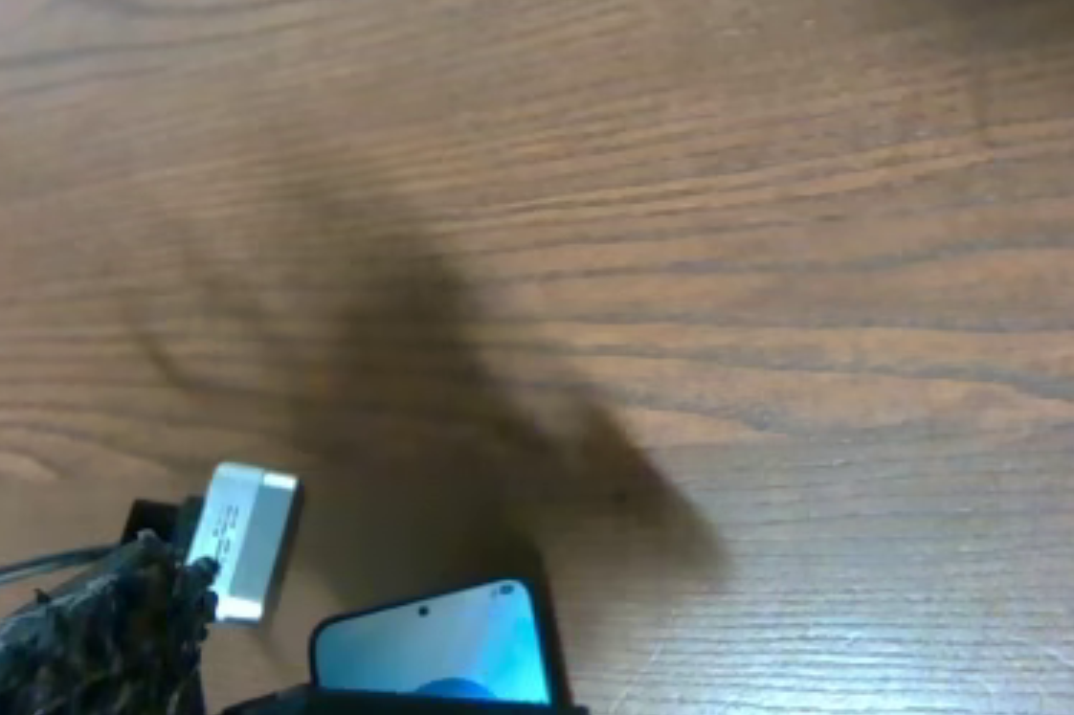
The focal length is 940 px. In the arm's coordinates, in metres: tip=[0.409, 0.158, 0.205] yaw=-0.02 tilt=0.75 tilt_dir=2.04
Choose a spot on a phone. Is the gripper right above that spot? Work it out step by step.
Phone: pixel (449, 647)
Spot straight below the gripper: (895, 509)
Error right in the picture ≈ -0.142 m
Error up in the picture ≈ -0.047 m
Picture right, in the arm's axes = (cos(yaw), sin(yaw)) = (cos(-0.02), sin(-0.02)) = (1.000, -0.020)
Picture up, in the arm's axes = (-sin(yaw), cos(yaw)) = (0.020, 1.000)
Move = error right * picture right + error up * picture up = -0.142 * (1.000, -0.020) + (-0.047) * (0.020, 1.000) = (-0.143, -0.044) m
Goal = tip + move = (0.409, 0.158) + (-0.143, -0.044) = (0.266, 0.114) m
Distance to move = sqrt((-0.143)^2 + (-0.044)^2) = 0.150 m
Lined up (within 0.02 m)? 0.150 >= 0.02, so no
